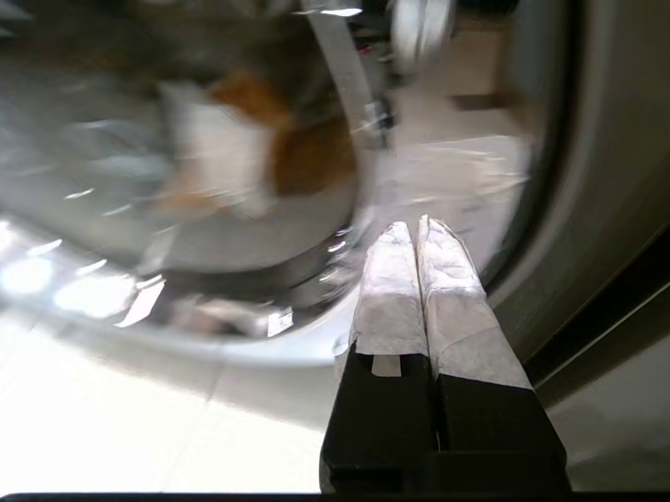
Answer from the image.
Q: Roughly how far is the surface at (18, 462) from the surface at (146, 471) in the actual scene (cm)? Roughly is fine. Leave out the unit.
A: 19
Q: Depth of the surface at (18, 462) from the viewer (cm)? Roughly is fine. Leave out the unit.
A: 70
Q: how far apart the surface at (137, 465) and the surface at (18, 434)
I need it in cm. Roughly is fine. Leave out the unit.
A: 19
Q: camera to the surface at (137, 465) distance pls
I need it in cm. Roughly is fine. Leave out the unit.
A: 69
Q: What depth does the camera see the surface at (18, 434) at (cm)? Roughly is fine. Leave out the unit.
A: 72
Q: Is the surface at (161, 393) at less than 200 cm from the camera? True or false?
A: True
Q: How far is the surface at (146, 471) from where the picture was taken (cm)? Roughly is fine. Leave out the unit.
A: 68
